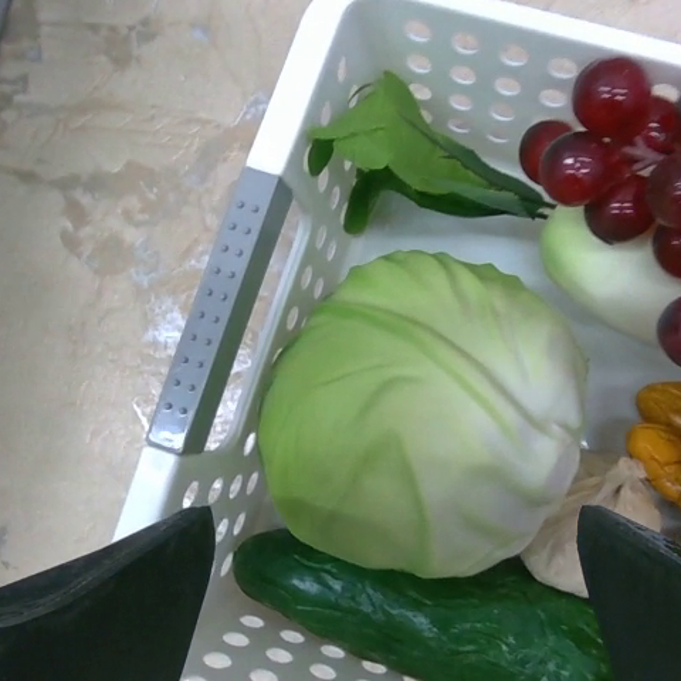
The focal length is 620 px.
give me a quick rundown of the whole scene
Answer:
A white perforated basket with a grey handle sits on a mottled beige surface, holding what looks like toy or real produce. There's a round green cabbage in the middle, a dark green cucumber below it, a garlic bulb, red grapes, some green leaves and a few other items at the right. Two dark gripper fingers come in from the bottom corners.
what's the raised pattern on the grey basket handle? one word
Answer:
Dots
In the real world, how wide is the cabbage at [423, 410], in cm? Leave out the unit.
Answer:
8.5
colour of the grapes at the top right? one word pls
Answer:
Red
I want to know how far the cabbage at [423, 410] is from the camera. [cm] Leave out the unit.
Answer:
14.9
